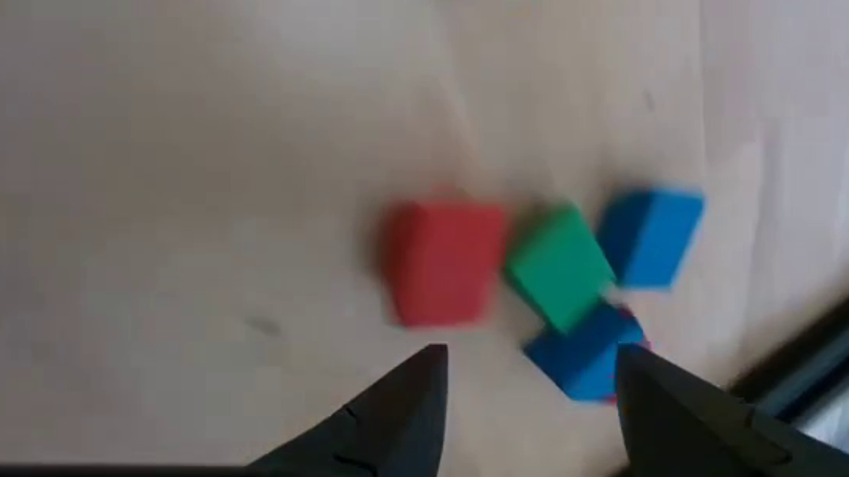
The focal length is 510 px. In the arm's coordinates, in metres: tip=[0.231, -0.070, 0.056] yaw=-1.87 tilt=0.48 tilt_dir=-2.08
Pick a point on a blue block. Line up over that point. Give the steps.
Blue block: pixel (571, 357)
Spot straight below the gripper: (441, 273)
Offset right in the image ≈ 0.052 m
Offset up in the image ≈ -0.048 m
Image right, in the arm's axes = (cos(yaw), sin(yaw)) = (cos(-1.87), sin(-1.87)) = (-0.295, -0.956)
Image up, in the arm's axes = (-sin(yaw), cos(yaw)) = (0.956, -0.295)
Move = offset right * image right + offset up * image up = 0.052 * (-0.295, -0.956) + (-0.048) * (0.956, -0.295) = (-0.061, -0.036) m
Target = tip + move = (0.231, -0.070) + (-0.061, -0.036) = (0.170, -0.106) m
Length of the move = sqrt((-0.061)^2 + (-0.036)^2) = 0.071 m
Lined up to begin with (within 0.02 m)? 0.071 >= 0.02, so no
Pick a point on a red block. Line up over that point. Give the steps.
Red block: pixel (444, 239)
Spot straight below the gripper: (441, 273)
Offset right in the image ≈ 0.001 m
Offset up in the image ≈ 0.010 m
Image right, in the arm's axes = (cos(yaw), sin(yaw)) = (cos(-1.87), sin(-1.87)) = (-0.295, -0.956)
Image up, in the arm's axes = (-sin(yaw), cos(yaw)) = (0.956, -0.295)
Move = offset right * image right + offset up * image up = 0.001 * (-0.295, -0.956) + 0.010 * (0.956, -0.295) = (0.009, -0.004) m
Target = tip + move = (0.231, -0.070) + (0.009, -0.004) = (0.240, -0.074) m
Length of the move = sqrt(0.009^2 + (-0.004)^2) = 0.010 m
Lined up to begin with (within 0.02 m)? 0.010 < 0.02, so yes
